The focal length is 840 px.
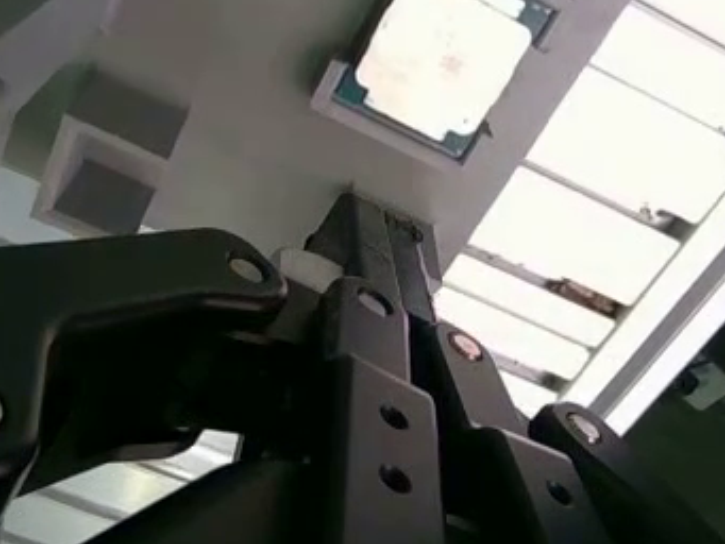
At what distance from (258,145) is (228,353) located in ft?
0.596

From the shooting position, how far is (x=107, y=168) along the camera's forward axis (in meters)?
0.287

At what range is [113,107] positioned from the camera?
258mm

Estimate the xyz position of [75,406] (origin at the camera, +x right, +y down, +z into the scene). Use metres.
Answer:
(-0.034, 0.016, 0.096)

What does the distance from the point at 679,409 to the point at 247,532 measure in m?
1.451

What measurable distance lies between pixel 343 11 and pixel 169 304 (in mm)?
185

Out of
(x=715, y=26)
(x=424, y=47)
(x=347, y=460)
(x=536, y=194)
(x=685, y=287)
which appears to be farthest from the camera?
(x=685, y=287)

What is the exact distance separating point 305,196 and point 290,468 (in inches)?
8.35

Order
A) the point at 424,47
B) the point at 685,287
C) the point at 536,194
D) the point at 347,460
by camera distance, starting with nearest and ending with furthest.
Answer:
1. the point at 347,460
2. the point at 424,47
3. the point at 536,194
4. the point at 685,287

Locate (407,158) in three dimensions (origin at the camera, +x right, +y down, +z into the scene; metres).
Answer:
(0.015, -0.039, 0.289)

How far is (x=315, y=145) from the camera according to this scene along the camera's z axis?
0.286 m

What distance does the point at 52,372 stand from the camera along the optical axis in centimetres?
8.5

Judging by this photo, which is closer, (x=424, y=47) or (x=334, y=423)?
(x=334, y=423)

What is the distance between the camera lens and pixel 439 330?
5.11 inches

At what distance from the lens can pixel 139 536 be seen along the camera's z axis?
0.071 m

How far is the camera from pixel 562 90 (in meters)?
0.279

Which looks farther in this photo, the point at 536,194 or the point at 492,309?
the point at 492,309

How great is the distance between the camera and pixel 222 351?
0.112m

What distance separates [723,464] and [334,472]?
157.8 centimetres

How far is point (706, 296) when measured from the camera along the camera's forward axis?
32.8cm

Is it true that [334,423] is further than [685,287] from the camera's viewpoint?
No

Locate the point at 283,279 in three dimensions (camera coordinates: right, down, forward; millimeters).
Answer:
(-11, 1, 117)

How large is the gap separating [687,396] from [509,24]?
1241 millimetres
